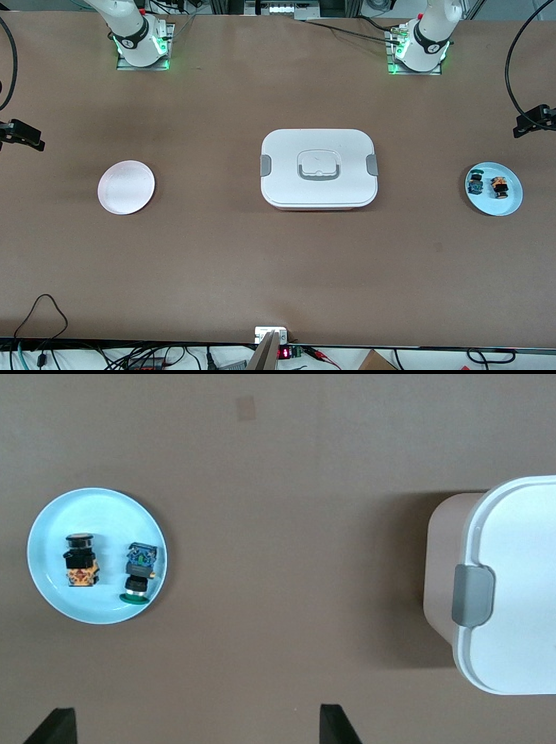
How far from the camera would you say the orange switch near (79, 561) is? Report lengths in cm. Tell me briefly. Roughly 53.3 cm.
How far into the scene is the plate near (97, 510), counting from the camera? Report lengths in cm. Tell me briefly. About 55.0 cm.
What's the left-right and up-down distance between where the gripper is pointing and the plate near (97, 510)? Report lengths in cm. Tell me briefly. Shift it 16.3 cm left and 9.2 cm up.
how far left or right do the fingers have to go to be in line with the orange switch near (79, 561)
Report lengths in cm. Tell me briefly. Something like 18.1 cm left.
